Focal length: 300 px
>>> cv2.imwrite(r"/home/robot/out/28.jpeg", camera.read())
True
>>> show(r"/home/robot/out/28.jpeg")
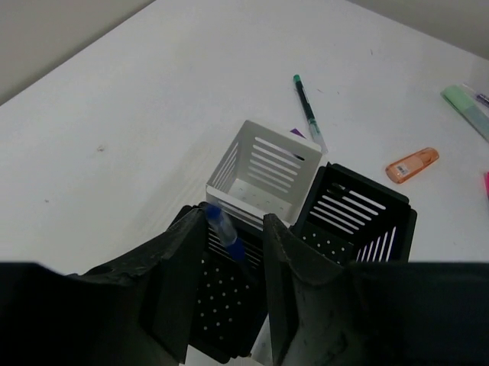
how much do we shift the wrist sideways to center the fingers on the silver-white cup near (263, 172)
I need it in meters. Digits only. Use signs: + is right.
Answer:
0.026
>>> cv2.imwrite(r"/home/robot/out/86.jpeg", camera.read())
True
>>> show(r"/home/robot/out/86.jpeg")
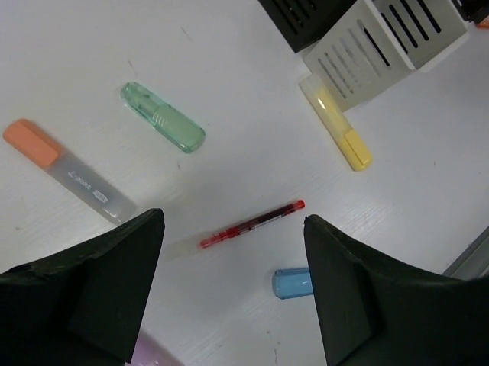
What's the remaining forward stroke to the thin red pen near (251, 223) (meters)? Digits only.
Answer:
0.074
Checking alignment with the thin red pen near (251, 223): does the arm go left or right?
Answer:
right
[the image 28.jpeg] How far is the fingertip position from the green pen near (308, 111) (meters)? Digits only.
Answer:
0.307
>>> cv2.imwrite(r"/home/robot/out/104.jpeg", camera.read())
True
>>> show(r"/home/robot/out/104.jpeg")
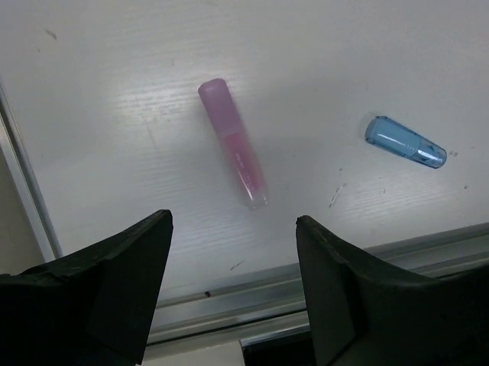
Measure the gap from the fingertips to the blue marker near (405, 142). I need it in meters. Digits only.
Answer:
0.205
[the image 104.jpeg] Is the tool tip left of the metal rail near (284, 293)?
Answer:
yes
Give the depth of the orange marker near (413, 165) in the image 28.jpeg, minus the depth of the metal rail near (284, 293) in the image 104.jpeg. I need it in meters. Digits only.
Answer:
0.062
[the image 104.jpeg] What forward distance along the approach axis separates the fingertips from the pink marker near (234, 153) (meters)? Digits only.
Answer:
0.102
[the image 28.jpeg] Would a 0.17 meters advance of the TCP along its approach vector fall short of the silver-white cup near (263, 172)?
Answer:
no
